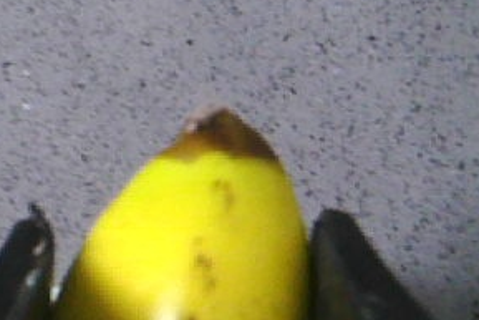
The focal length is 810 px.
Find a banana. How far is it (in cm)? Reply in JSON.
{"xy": [179, 317], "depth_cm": 8.3}
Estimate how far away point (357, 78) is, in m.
0.30
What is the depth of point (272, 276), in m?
0.09
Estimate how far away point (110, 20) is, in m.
0.37
